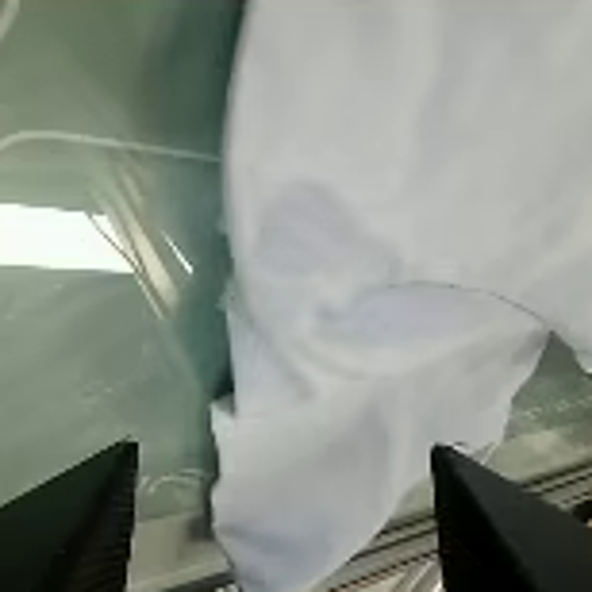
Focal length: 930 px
> Find the distance between the spot at pixel (9, 213) and the camera.
A. 273 millimetres
B. 187 millimetres
B
> Find the distance between the spot at pixel (336, 370) and the camera.
A. 311 millimetres
B. 195 millimetres
A
> Find the distance between the spot at pixel (159, 128) and the camera.
A. 198 millimetres
B. 945 millimetres
C. 333 millimetres
D. 561 millimetres
A
> Find the distance between the spot at pixel (563, 497) and the camera.
A. 626 millimetres
B. 396 millimetres
A
> Find the distance between the spot at pixel (532, 370) and the camera.
A. 426 millimetres
B. 198 millimetres
C. 290 millimetres
A
> Find the distance between the spot at pixel (543, 374) and the camera.
A. 453 millimetres
B. 694 millimetres
A
> What distance is the spot at pixel (451, 255) from the camera at?
A. 469 millimetres
B. 311 millimetres
C. 206 millimetres
B
> Using depth, how far is the spot at pixel (9, 213) from the spot at pixel (451, 255)?
A. 94 millimetres
B. 166 millimetres
B
